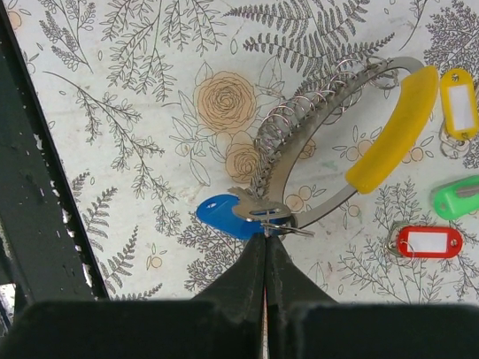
If the blue tag at x=220, y=204 were mistakenly moved to exactly where the green-tagged key at x=451, y=206 is, would it shift to the left or right? Return JSON. Answer: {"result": "right"}
If the image were mirrored left-to-right, which side would the green-tagged key at x=451, y=206 be on relative to the blue tag at x=220, y=204, right or left? Return JSON. Answer: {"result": "left"}
If a grasp were aimed at the exact centre of this view, on which side of the gripper would the red tag at x=417, y=241 be, right or left? Return JSON. Answer: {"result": "right"}
With y measured upward from the image's bottom edge, is the y of the red tag at x=417, y=241 greater than the y of the yellow tag at x=456, y=84? Return JSON. Answer: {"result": "no"}
After the wrist spins the camera 180 degrees about its viewing axis, where does the yellow tag at x=456, y=84 appear, left or right? Return JSON. Answer: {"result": "left"}
